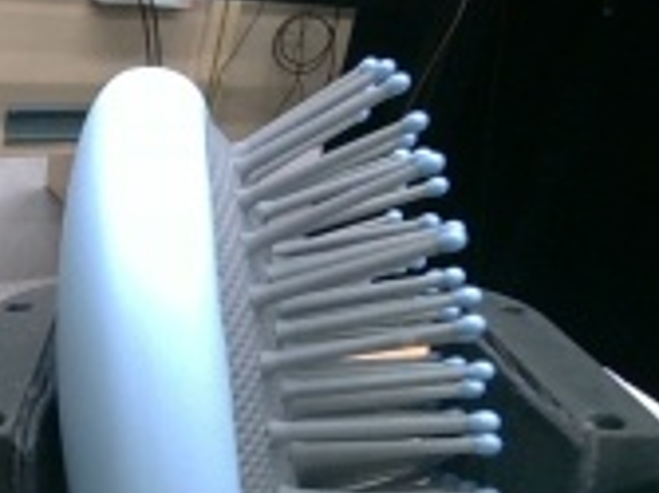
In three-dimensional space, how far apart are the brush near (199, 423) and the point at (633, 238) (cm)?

140.6cm

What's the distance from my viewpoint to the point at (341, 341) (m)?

0.092m

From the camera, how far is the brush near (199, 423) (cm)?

7.3cm

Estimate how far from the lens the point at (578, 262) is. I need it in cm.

147.8cm

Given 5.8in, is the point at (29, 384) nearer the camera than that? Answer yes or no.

yes

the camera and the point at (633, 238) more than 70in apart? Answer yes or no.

no

